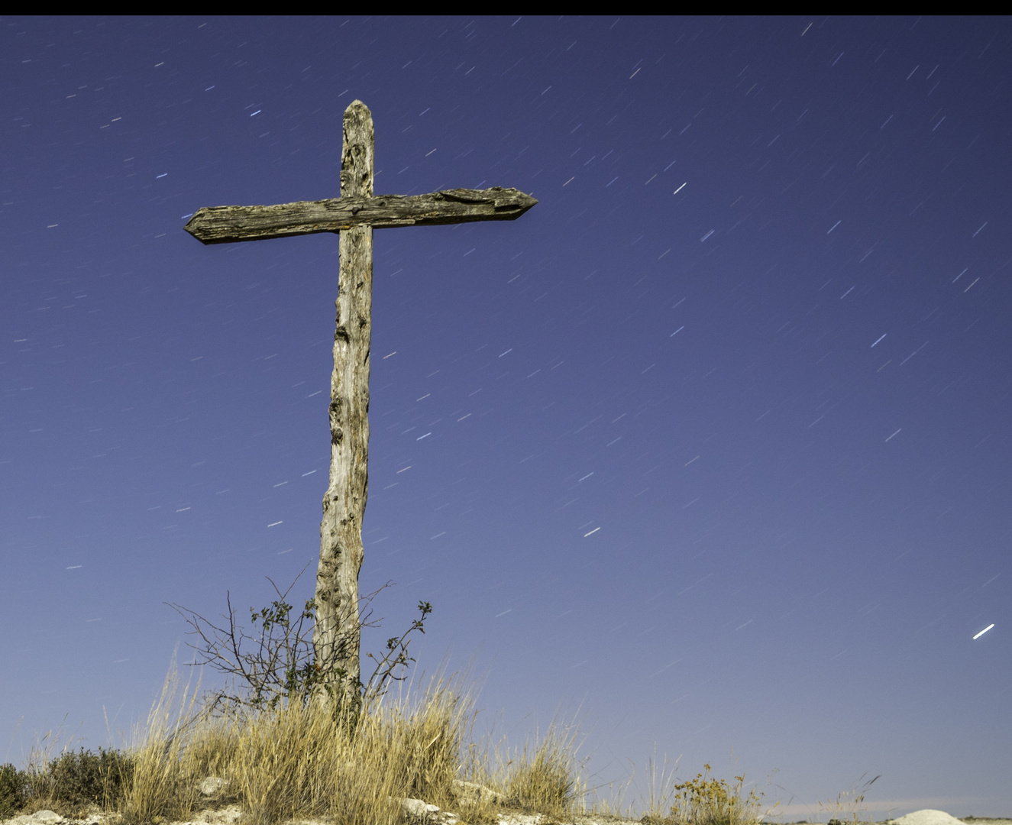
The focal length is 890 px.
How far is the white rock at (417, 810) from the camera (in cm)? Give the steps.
Endpoints: (389, 801), (439, 810)
True span ≈ 37.1 cm
Apparent span = √((439 − 389)² + (810 − 801)²) = 51 px
Depth = focal length × true span / apparent span = 890 × 37.1 / 51 = 647.4 cm
